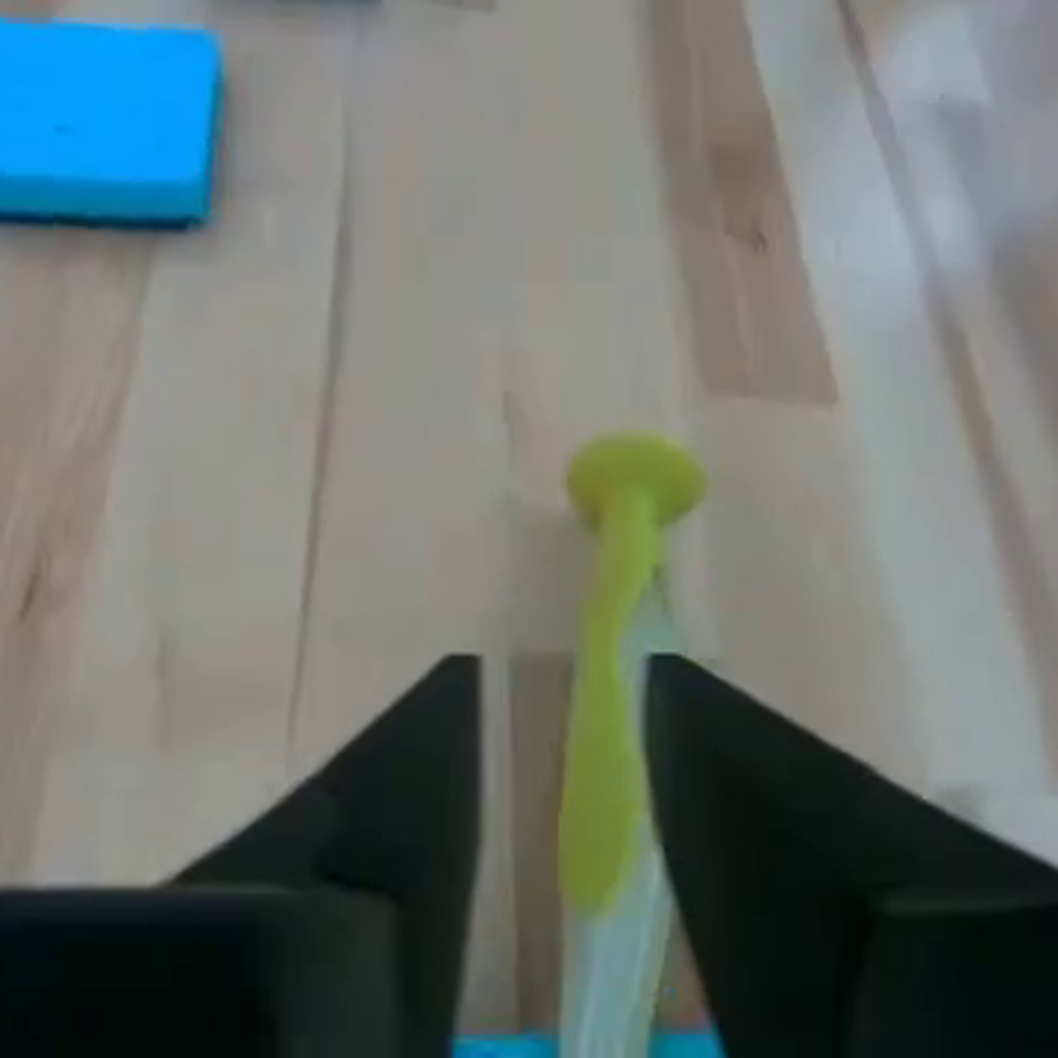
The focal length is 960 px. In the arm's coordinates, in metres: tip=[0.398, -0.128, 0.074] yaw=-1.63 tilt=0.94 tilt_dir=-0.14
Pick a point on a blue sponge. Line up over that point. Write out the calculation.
Blue sponge: pixel (36, 119)
Going straight down, the gripper lands at: (489, 878)
Offset right in the image ≈ -0.116 m
Offset up in the image ≈ 0.171 m
Image right, in the arm's axes = (cos(yaw), sin(yaw)) = (cos(-1.63), sin(-1.63)) = (-0.059, -0.998)
Image up, in the arm's axes = (-sin(yaw), cos(yaw)) = (0.998, -0.059)
Move = offset right · image right + offset up · image up = -0.116 · (-0.059, -0.998) + 0.171 · (0.998, -0.059) = (0.178, 0.106) m
Target = tip + move = (0.398, -0.128) + (0.178, 0.106) = (0.576, -0.022) m
Distance to move = √(0.178² + 0.106²) = 0.207 m
Already lined up (within 0.02 m)? 0.207 ≥ 0.02, so no
